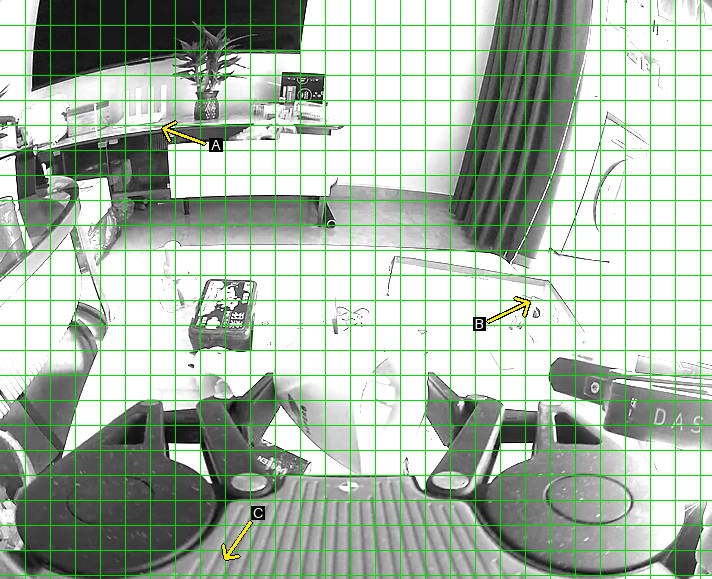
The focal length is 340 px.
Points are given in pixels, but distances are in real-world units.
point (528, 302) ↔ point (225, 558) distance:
15.3 inches
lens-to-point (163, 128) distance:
39.9 inches
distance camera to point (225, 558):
1.4 inches
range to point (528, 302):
14.1 inches
